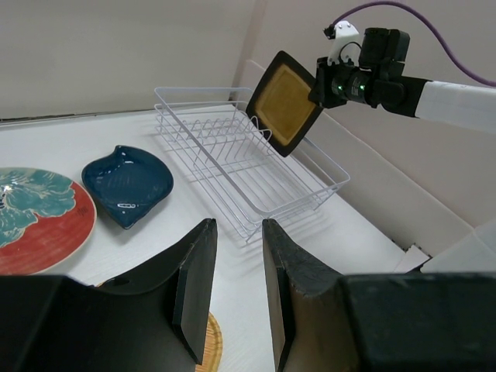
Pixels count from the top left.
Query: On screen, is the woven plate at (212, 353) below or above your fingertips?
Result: Below
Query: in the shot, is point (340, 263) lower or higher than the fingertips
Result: Lower
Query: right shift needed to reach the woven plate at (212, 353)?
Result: No
